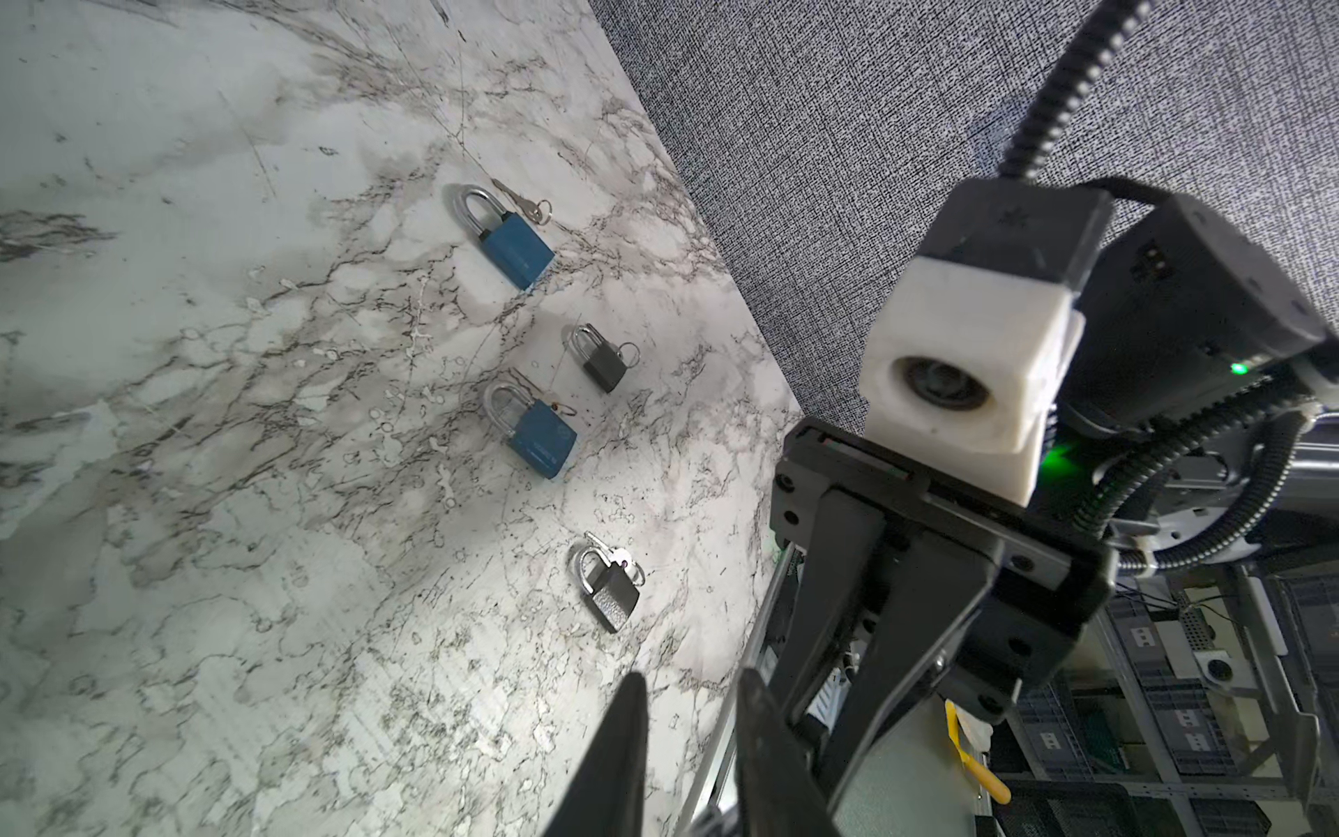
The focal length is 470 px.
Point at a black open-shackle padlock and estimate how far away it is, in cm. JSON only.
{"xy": [607, 367], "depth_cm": 36.9}
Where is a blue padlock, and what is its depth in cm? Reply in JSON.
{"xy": [518, 251], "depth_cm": 32.9}
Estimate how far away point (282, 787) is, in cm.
16.8
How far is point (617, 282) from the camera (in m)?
0.43
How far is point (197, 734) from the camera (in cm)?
15.8
